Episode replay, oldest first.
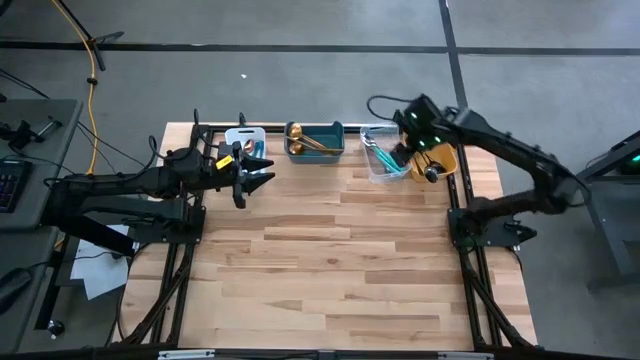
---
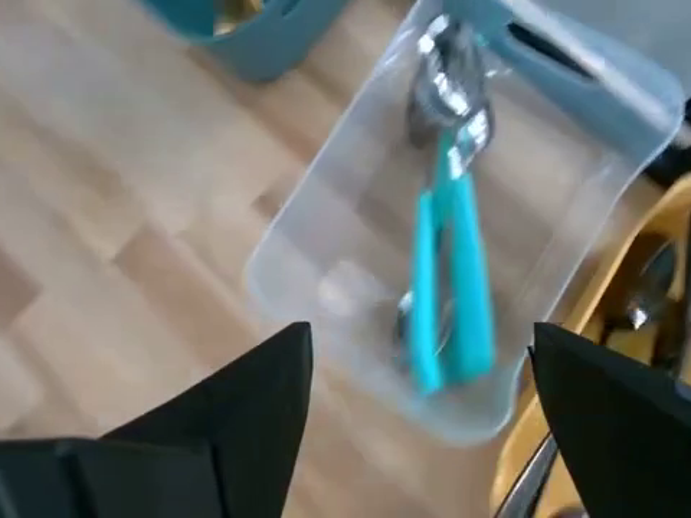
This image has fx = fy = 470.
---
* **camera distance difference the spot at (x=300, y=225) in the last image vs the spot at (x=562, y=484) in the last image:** 0.07 metres
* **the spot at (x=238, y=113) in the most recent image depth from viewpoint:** 0.32 metres
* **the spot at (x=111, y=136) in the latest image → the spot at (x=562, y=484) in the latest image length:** 0.35 metres
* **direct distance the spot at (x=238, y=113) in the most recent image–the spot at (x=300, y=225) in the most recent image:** 0.09 metres
